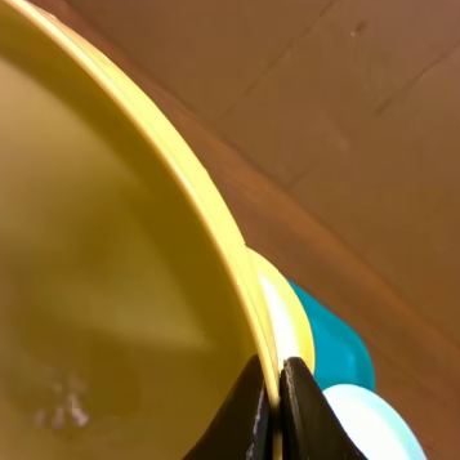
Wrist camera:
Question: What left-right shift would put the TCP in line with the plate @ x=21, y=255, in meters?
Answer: left by 0.069 m

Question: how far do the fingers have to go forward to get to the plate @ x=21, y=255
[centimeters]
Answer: about 2.7 cm

